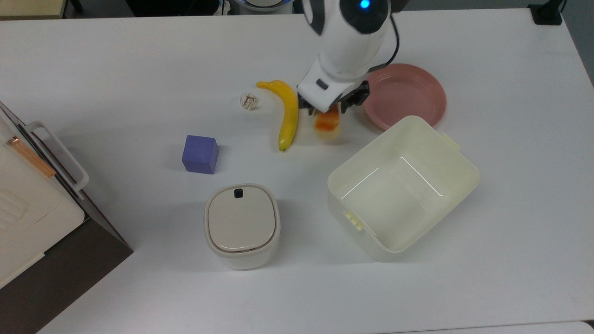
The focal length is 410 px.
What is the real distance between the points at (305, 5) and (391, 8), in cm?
13.7
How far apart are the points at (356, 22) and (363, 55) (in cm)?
5.9
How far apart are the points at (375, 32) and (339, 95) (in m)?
0.144
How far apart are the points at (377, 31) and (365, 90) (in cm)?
23.9
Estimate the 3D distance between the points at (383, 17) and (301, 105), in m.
0.301
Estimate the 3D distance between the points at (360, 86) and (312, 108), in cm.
11.2
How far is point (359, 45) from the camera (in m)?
0.574
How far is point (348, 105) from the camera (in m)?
0.850
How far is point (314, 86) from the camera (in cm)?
67.8
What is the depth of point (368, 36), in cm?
56.1
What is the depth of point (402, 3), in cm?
64.1
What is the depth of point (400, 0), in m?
0.637
